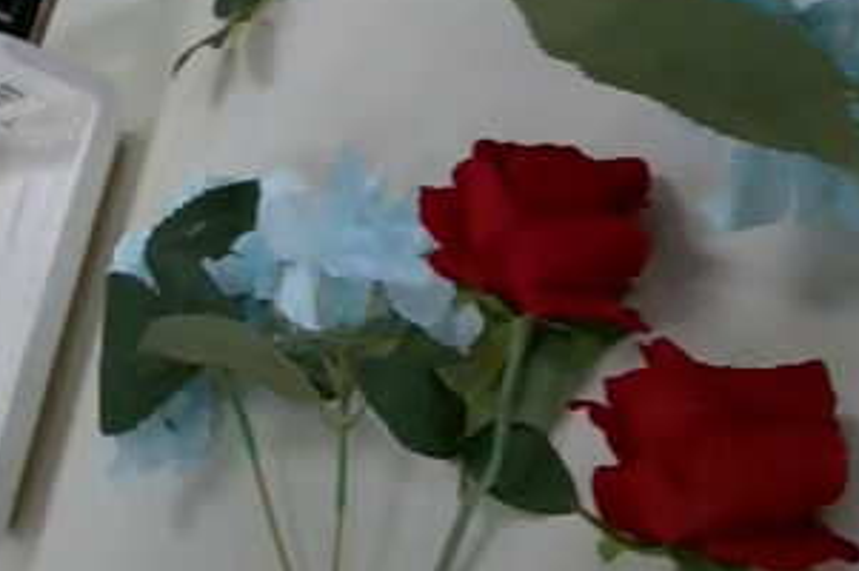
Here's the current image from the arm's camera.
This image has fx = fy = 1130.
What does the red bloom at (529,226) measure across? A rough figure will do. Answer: 0.06 m
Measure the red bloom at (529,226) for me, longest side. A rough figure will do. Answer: 0.08 m
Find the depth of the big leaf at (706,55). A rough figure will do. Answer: 0.30 m
